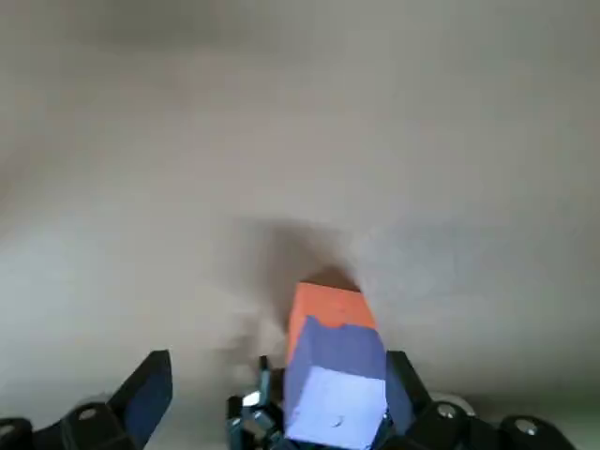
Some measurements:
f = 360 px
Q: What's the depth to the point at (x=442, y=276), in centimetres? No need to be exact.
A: ~35cm
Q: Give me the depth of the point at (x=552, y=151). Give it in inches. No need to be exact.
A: ~12in
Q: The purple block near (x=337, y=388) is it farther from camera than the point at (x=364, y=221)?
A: No
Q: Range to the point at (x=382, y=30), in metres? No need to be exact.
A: ~0.28m
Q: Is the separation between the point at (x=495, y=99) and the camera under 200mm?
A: No
